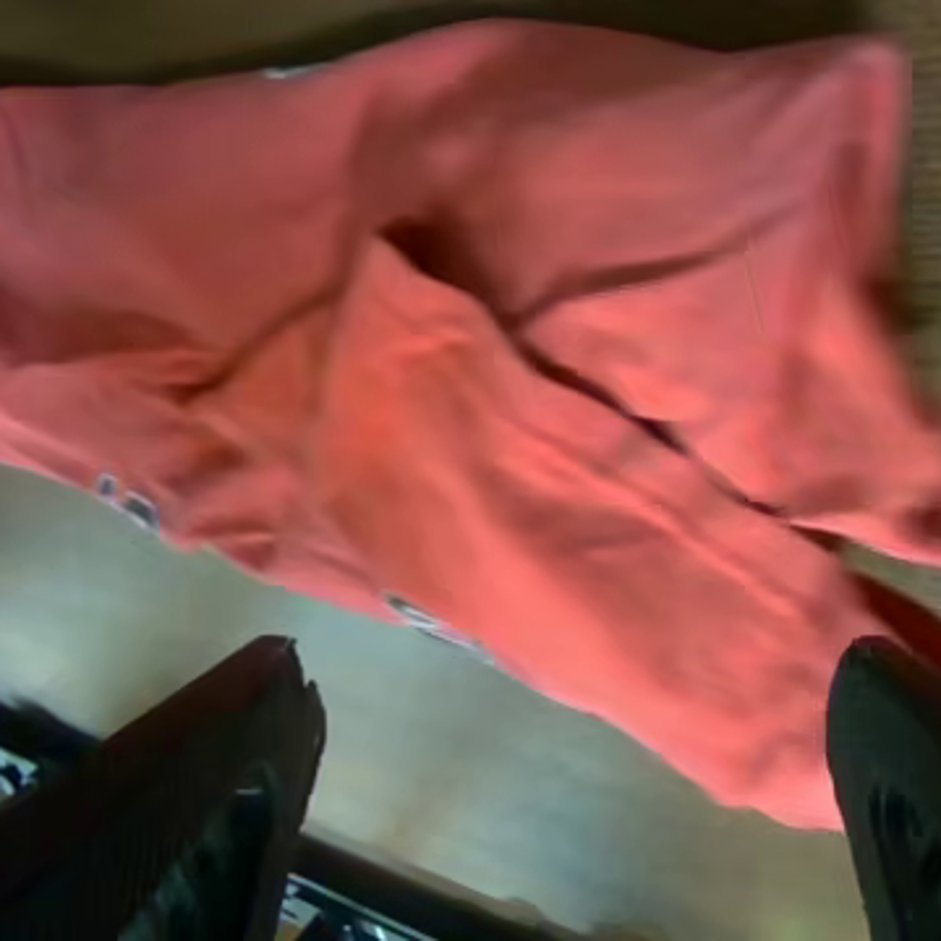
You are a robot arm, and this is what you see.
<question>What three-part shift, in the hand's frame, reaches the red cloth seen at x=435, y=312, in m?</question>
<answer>left by 0.035; up by 0.018; forward by 0.139</answer>
